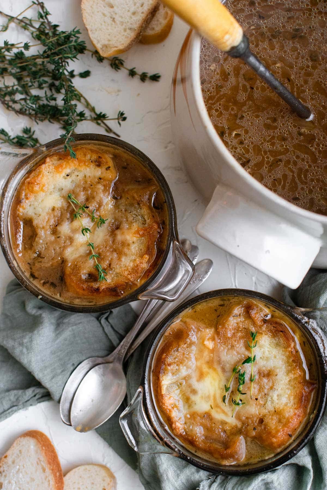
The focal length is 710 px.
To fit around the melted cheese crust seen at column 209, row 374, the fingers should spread 11.6 cm.
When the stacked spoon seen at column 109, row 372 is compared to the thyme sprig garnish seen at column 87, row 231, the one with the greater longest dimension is the stacked spoon.
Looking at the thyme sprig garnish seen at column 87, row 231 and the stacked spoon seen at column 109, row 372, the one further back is the stacked spoon.
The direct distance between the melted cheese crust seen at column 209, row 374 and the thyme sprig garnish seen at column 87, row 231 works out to 14.0 cm.
